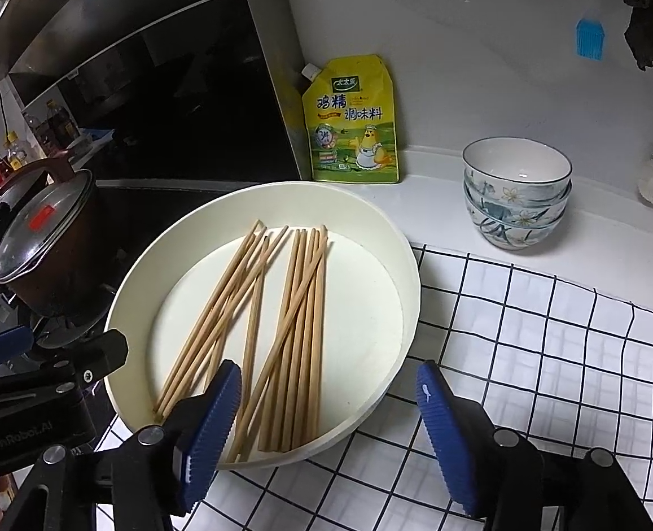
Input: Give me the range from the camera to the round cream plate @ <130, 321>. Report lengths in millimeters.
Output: 319 millimeters.
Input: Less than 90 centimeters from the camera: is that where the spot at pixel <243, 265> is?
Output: Yep.
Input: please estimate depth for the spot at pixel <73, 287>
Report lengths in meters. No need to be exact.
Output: 0.33 meters.
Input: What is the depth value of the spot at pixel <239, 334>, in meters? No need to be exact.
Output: 0.32 meters.
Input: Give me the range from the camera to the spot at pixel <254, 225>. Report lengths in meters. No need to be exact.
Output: 0.40 meters.
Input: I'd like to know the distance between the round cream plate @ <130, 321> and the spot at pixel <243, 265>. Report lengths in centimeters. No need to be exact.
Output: 14 centimeters.
